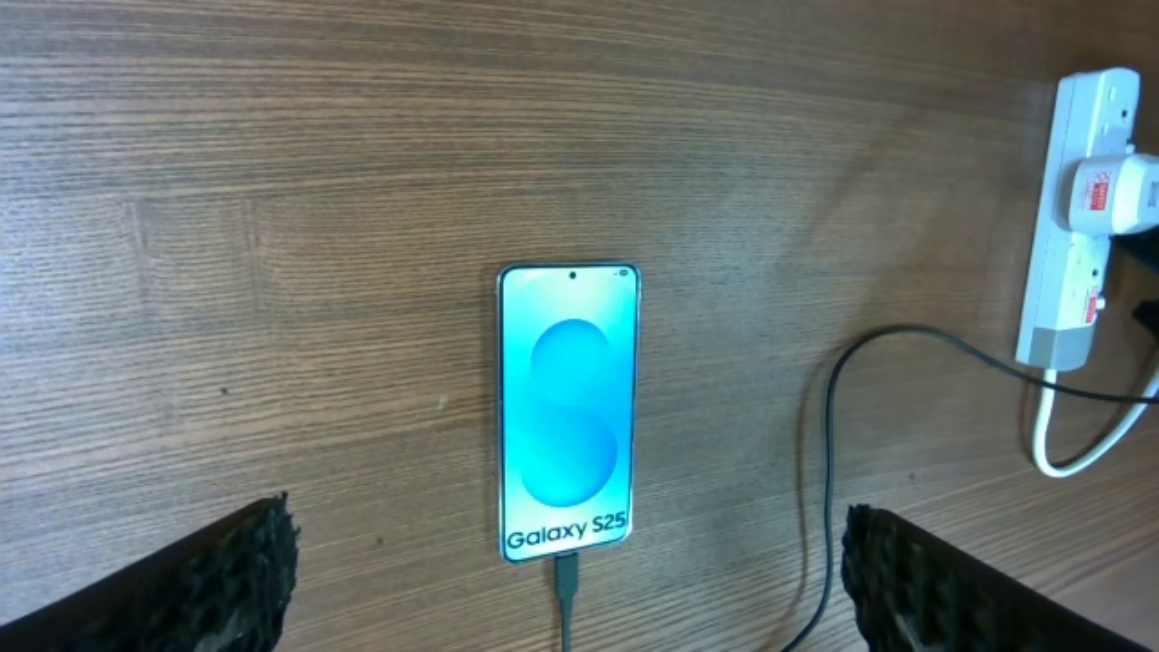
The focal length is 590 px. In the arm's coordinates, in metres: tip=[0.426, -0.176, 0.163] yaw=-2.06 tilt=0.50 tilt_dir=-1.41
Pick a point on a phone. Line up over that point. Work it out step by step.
Phone: pixel (569, 305)
Going straight down, the gripper lands at: (417, 344)
Gap right in the image ≈ 0.069 m
Gap up in the image ≈ 0.015 m
Image right, in the arm's axes = (cos(yaw), sin(yaw)) = (cos(-2.06), sin(-2.06)) = (-0.470, -0.883)
Image up, in the arm's axes = (-sin(yaw), cos(yaw)) = (0.883, -0.470)
Move = gap right · image right + gap up · image up = 0.069 · (-0.470, -0.883) + 0.015 · (0.883, -0.470) = (-0.019, -0.068) m
Target = tip + move = (0.426, -0.176) + (-0.019, -0.068) = (0.407, -0.244) m
Distance to move = √((-0.019)² + (-0.068)²) = 0.071 m
Lined up before moving (within 0.02 m)? 0.071 ≥ 0.02, so no
